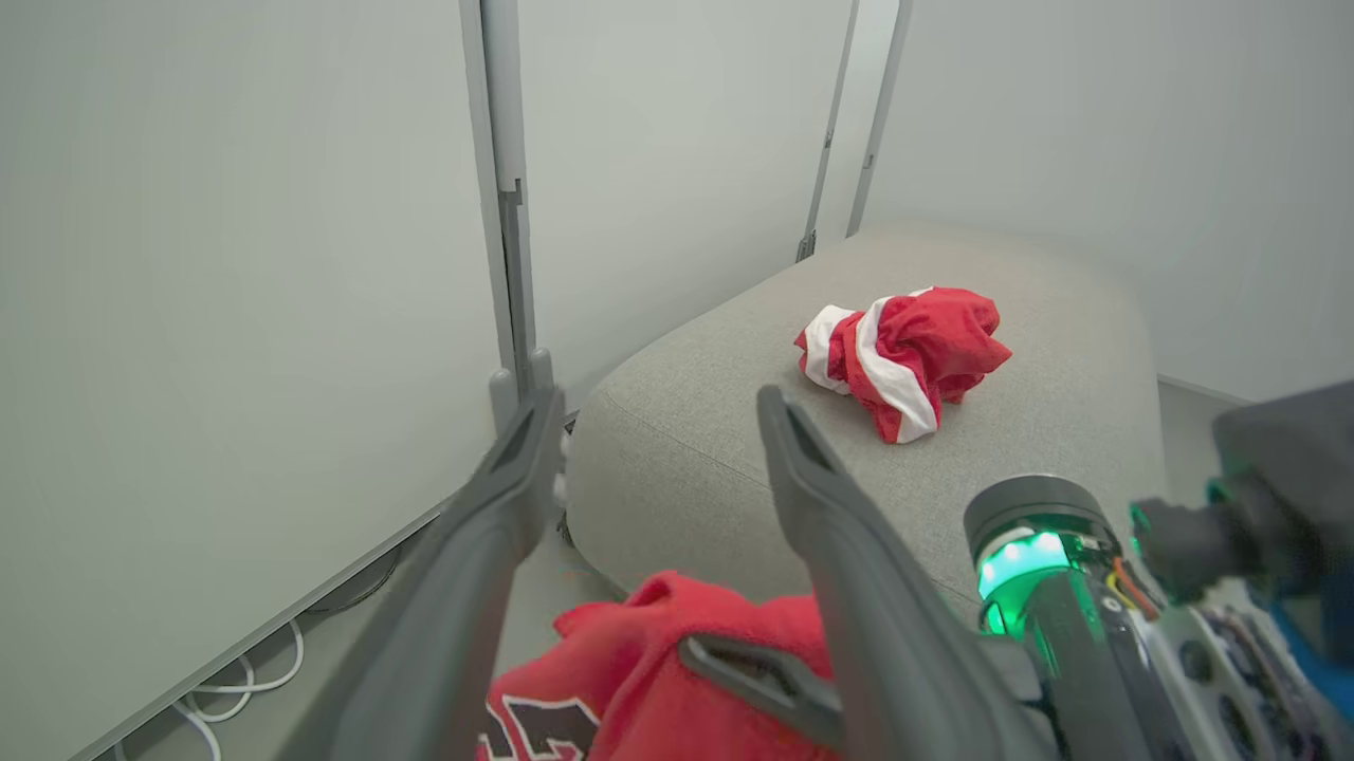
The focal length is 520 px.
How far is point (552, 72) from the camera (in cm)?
64.9
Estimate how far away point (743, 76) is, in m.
1.006
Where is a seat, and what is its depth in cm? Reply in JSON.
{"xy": [688, 453], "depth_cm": 48.5}
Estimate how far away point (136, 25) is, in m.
0.339
